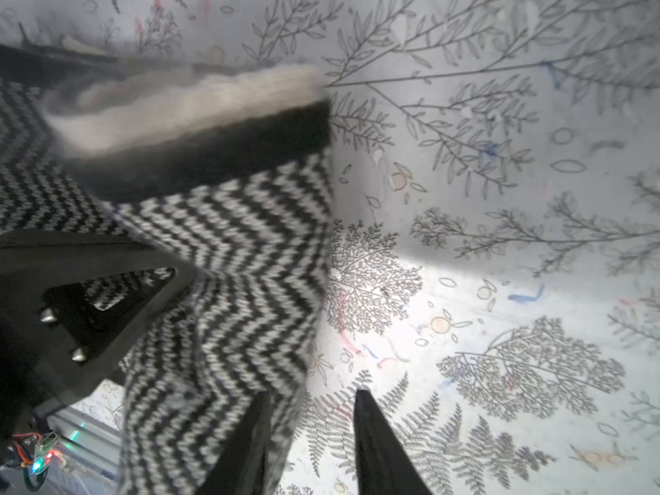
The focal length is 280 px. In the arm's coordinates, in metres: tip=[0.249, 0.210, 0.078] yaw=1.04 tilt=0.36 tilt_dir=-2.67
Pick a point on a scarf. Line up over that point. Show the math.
Scarf: at (240, 256)
Where the gripper would land: (350, 311)
Gap right in the image ≈ -0.037 m
Gap up in the image ≈ 0.041 m
Image right, in the arm's axes = (cos(yaw), sin(yaw)) = (cos(1.04), sin(1.04)) = (0.506, 0.862)
Image up, in the arm's axes = (-sin(yaw), cos(yaw)) = (-0.862, 0.506)
Move = gap right * image right + gap up * image up = -0.037 * (0.506, 0.862) + 0.041 * (-0.862, 0.506) = (-0.054, -0.011) m
New position = tip + move = (0.249, 0.210) + (-0.054, -0.011) = (0.195, 0.199) m
Distance to move = sqrt((-0.054)^2 + (-0.011)^2) = 0.055 m
Lined up before moving (within 0.02 m)? 0.055 >= 0.02, so no
